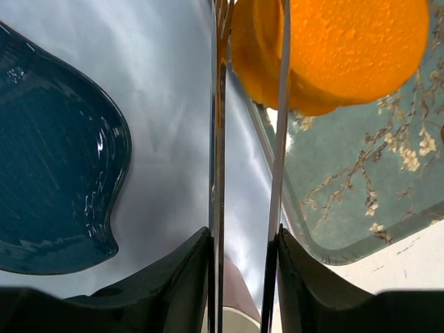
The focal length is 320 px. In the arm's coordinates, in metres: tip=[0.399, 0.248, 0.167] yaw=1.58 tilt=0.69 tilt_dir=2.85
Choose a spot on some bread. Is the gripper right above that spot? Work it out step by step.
Bread: pixel (354, 48)
Where the gripper would land: (213, 179)
Gap right in the picture ~ 0.077 m
Gap up in the picture ~ 0.096 m
Picture right, in the arm's axes = (cos(yaw), sin(yaw)) = (cos(1.58), sin(1.58)) = (-0.009, 1.000)
Picture up, in the arm's axes = (-sin(yaw), cos(yaw)) = (-1.000, -0.009)
Move = gap right * picture right + gap up * picture up = 0.077 * (-0.009, 1.000) + 0.096 * (-1.000, -0.009) = (-0.097, 0.076) m
Target = tip + move = (0.399, 0.248) + (-0.097, 0.076) = (0.302, 0.324) m
Distance to move = sqrt((-0.097)**2 + 0.076**2) = 0.123 m
Lined up (within 0.02 m)? 0.123 >= 0.02, so no
